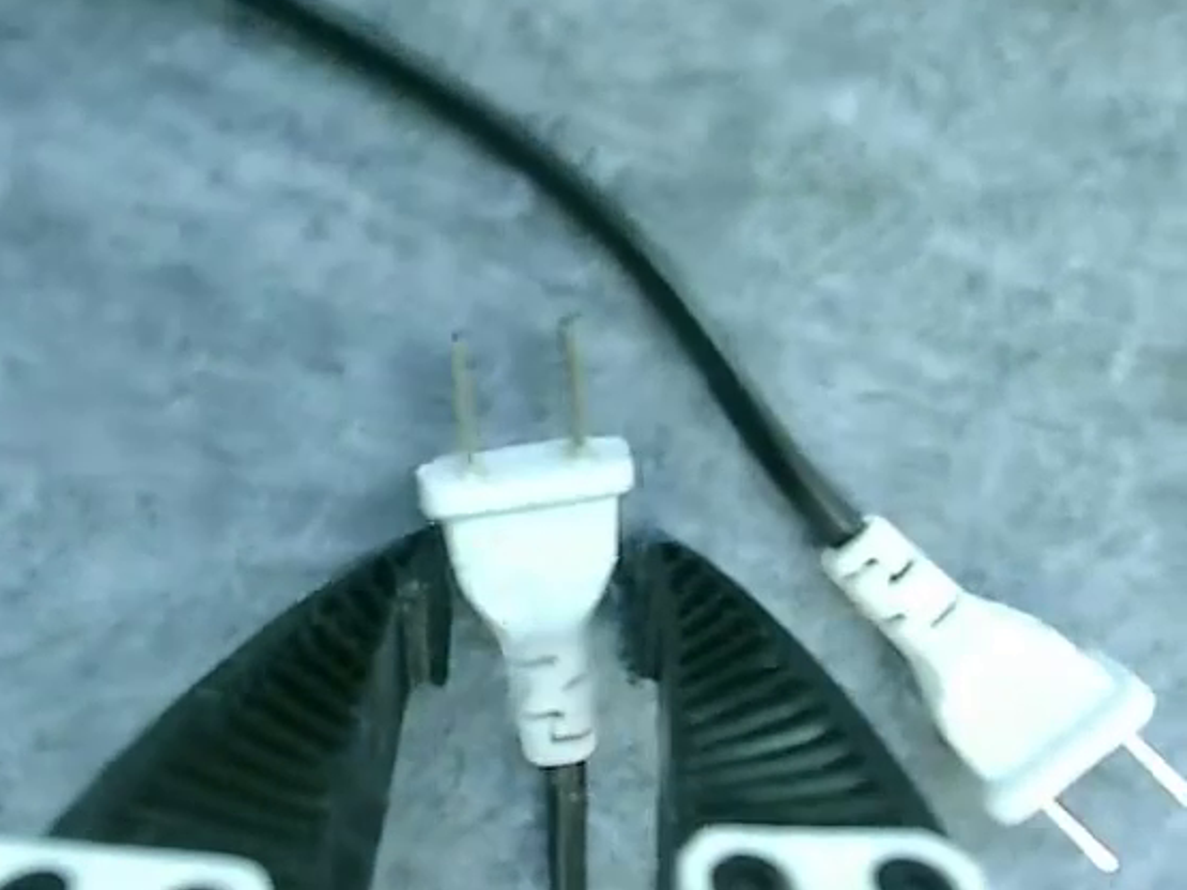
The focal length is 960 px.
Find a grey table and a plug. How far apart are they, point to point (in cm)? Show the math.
Grey table: at (75, 300), depth ≈ 10.2 cm
Plug: at (525, 546), depth ≈ 10.0 cm
Offset in the image plane ≈ 5.4 cm
Depth offset = 10.2 - 10.0 = 0.2 cm
Total distance = sqrt(offset in the image plane^2 + depth offset^2) = sqrt(5.4^2 + 0.2^2) = 5.4 cm
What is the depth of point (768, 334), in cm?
10.4
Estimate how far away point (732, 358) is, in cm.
10.5
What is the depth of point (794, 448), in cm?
10.7
